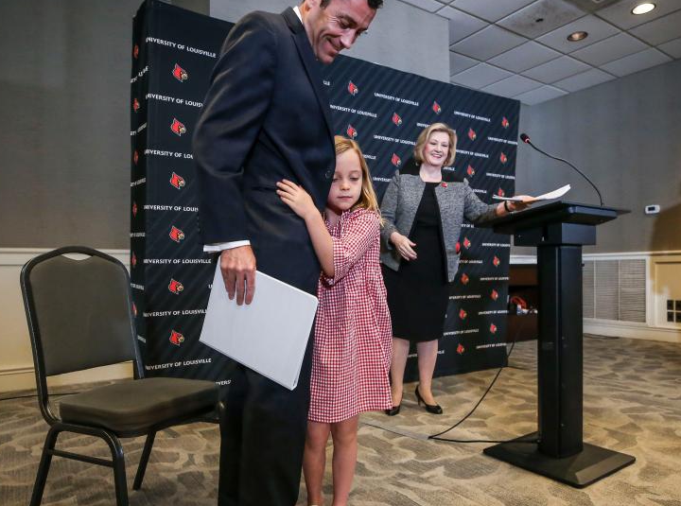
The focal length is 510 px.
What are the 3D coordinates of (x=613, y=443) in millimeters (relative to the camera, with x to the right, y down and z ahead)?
(1183, 824, 2114)

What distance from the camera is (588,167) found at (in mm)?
5955

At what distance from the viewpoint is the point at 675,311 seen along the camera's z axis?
4984 millimetres

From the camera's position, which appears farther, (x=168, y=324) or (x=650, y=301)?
(x=650, y=301)

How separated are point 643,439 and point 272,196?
6.66ft

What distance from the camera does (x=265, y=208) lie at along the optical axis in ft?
3.79

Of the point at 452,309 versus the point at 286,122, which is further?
the point at 452,309

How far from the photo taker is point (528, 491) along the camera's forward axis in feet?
5.52

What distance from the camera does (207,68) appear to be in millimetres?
2953

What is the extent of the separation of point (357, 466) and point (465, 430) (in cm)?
66

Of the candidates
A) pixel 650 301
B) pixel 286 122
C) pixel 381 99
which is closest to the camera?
pixel 286 122

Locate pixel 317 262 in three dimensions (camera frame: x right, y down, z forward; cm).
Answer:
(-5, 2, 121)

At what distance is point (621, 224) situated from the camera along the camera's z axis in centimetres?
555

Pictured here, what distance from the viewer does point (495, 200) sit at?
3931 mm

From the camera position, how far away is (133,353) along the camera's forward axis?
165cm

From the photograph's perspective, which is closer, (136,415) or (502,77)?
(136,415)

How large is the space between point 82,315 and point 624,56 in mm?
5632

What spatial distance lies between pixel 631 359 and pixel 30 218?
4.71 meters

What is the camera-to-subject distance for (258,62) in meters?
1.10

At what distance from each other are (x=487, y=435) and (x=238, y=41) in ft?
6.40

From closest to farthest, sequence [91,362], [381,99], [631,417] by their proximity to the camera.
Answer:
[91,362], [631,417], [381,99]

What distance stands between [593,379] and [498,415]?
1.21 metres

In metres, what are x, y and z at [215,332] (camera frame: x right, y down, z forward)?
(-0.28, 0.18, 1.16)
